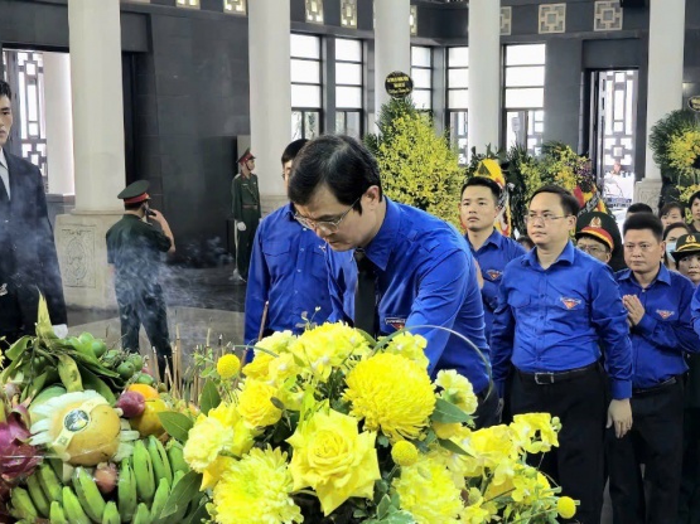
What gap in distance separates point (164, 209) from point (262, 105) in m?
3.17

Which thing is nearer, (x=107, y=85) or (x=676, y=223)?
(x=676, y=223)

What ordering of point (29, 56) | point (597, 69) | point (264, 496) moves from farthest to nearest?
point (597, 69)
point (29, 56)
point (264, 496)

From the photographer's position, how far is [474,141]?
15332 millimetres

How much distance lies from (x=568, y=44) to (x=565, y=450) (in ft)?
54.3

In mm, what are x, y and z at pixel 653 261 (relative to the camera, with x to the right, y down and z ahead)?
(1434, -3, 5019)

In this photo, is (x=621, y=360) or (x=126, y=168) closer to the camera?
(x=621, y=360)

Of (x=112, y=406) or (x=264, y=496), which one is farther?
(x=112, y=406)

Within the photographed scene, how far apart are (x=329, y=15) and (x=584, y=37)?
4.87 m

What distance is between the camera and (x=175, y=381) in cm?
332

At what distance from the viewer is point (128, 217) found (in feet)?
27.2

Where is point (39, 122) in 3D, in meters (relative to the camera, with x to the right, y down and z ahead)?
(-4.41, -1.98, 15.22)

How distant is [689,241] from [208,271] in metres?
10.6

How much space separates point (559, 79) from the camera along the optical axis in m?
20.2

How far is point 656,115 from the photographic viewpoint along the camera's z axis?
52.5 feet

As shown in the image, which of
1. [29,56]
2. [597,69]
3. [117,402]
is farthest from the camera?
[597,69]

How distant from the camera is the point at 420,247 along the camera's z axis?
2717 mm

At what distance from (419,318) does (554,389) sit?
2224 mm

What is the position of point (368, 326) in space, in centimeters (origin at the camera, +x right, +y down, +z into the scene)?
(5, 17, 280)

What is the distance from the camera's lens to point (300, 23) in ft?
59.4

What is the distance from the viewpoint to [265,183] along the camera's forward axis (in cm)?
1361

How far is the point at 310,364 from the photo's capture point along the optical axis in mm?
1562

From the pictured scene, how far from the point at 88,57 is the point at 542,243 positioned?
7889 millimetres
